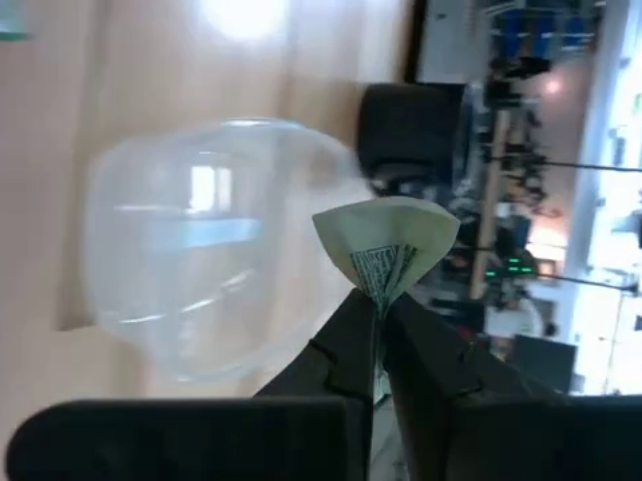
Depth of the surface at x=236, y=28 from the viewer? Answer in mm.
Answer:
208 millimeters.
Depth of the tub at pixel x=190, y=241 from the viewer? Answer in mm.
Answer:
204 millimeters.
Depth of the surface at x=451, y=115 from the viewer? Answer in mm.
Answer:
332 millimeters.
